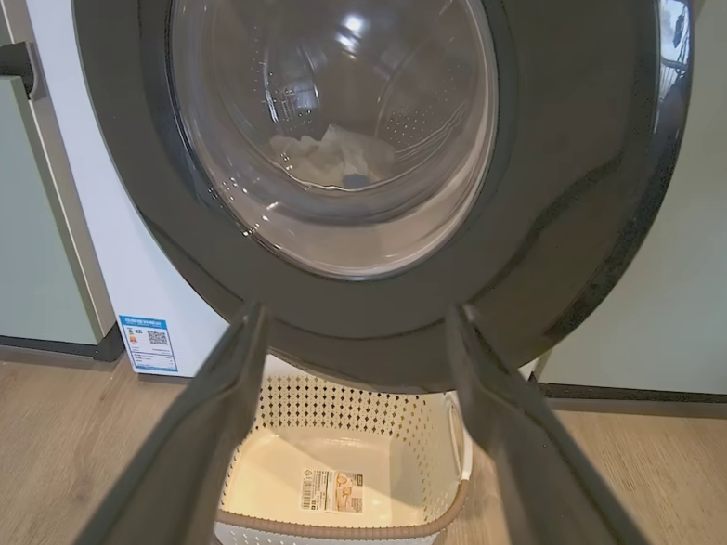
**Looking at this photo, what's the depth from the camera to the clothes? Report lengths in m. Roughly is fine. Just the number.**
0.50

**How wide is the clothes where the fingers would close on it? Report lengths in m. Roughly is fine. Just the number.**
0.07

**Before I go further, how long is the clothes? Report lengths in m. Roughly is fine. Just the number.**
0.13

